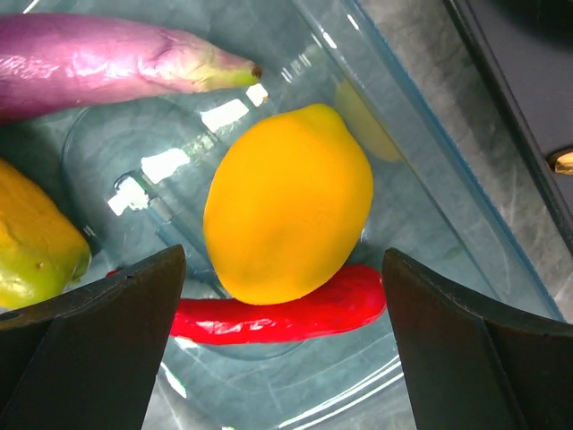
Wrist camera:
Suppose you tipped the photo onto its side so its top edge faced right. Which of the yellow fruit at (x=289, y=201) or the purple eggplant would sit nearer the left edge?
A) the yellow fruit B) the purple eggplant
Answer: A)
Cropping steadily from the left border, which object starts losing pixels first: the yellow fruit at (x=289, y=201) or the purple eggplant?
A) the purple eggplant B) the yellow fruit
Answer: A)
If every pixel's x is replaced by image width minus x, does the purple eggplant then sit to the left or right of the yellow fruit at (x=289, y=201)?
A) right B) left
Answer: A)
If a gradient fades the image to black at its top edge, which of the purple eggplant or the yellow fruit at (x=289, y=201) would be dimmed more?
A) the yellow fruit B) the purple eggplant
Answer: B)
